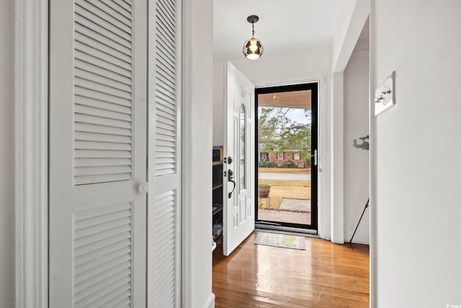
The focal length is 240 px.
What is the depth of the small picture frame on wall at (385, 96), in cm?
104.1
